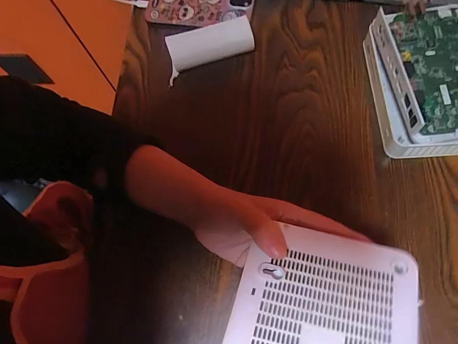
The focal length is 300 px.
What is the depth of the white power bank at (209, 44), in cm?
37.9
